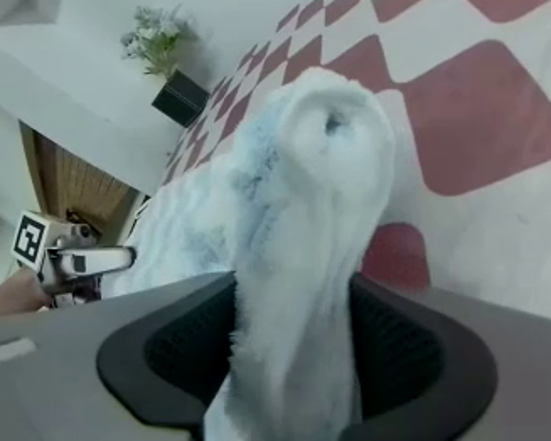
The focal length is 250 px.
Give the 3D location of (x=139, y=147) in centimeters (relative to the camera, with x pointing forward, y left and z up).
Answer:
(76.7, 45.7, 22.3)

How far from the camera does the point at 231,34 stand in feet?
1.781

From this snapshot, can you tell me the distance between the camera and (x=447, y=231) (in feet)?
0.300

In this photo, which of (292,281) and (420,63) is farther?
(420,63)

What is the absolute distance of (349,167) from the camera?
0.100 metres

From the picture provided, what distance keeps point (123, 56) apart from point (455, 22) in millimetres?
785

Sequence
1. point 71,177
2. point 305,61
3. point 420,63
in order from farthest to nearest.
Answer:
point 71,177 → point 305,61 → point 420,63

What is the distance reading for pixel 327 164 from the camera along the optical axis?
98mm

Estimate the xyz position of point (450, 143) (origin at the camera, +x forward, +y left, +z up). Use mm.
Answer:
(99, -82, 32)

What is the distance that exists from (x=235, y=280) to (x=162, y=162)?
83.6 centimetres

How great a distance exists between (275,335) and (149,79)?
0.913 meters

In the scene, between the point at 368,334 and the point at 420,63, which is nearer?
the point at 368,334

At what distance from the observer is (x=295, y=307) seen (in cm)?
10.1

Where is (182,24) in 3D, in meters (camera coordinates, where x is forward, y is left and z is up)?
(0.513, 0.257, 0.494)

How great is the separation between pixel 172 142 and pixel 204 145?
43.7 cm

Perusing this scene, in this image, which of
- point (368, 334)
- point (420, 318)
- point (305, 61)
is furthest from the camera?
point (305, 61)

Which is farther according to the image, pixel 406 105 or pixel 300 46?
pixel 300 46

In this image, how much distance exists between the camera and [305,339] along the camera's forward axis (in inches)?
4.03

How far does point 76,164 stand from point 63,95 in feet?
3.498

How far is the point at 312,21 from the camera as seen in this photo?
29.7 centimetres

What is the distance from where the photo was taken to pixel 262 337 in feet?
0.345

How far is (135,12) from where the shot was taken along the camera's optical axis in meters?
0.499

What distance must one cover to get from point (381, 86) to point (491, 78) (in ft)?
0.241
